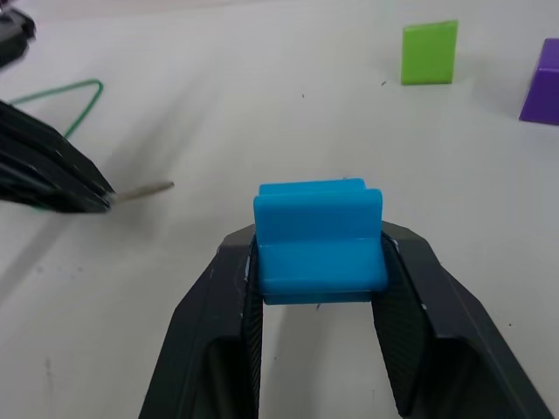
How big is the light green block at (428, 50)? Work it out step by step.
True size ≈ 3.4 cm
Edges: (427, 83), (430, 23)
Apparent size = √((430 − 427)² + (83 − 23)²) = 60 px
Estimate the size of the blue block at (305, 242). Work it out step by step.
True size ≈ 2.8 cm
Edges: (259, 246), (379, 238)
Apparent size = √((379 − 259)² + (246 − 238)²) = 120 px
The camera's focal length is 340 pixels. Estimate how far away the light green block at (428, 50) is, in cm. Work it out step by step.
Distance from the camera = focal length × true size / apparent size = 340 × 3.4 / 60 = 19.3 cm
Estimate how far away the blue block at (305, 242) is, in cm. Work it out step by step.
Distance from the camera = focal length × true size / apparent size = 340 × 2.8 / 120 = 7.9 cm
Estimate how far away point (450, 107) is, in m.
0.199
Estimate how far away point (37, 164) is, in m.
0.128
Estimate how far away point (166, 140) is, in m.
0.236
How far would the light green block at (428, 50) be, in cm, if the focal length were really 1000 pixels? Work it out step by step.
Distance from the camera = focal length × true size / apparent size = 1000 × 3.4 / 60 = 56.7 cm
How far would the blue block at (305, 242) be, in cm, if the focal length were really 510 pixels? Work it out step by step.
Distance from the camera = focal length × true size / apparent size = 510 × 2.8 / 120 = 11.9 cm
